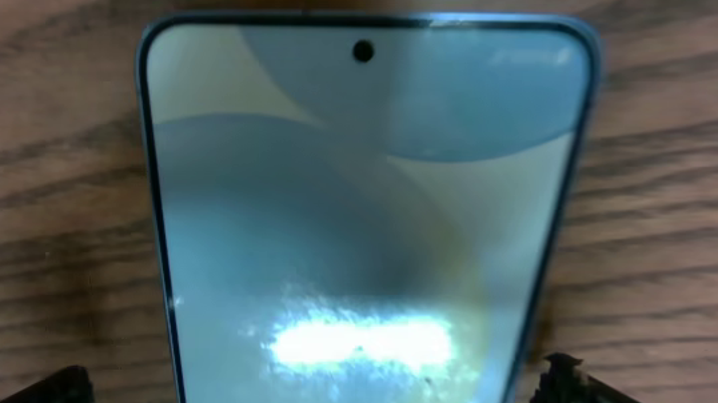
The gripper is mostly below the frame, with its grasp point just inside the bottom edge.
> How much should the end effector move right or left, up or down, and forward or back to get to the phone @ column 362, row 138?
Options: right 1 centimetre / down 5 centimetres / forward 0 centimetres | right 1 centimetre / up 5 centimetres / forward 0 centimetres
right 1 centimetre / up 5 centimetres / forward 0 centimetres
